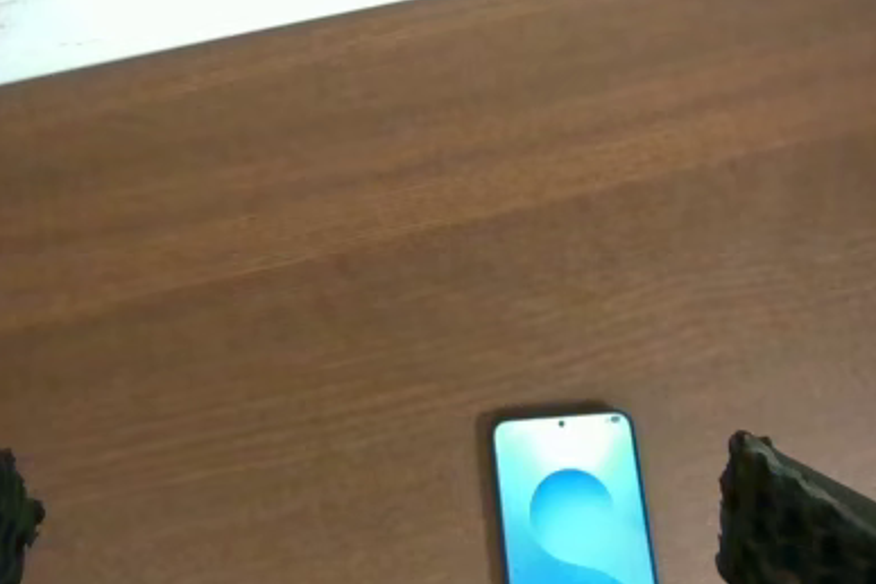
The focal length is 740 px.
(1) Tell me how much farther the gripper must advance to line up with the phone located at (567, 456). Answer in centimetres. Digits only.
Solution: 22
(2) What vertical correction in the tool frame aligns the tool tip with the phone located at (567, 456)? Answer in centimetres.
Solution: down 20
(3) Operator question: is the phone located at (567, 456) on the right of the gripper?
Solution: yes
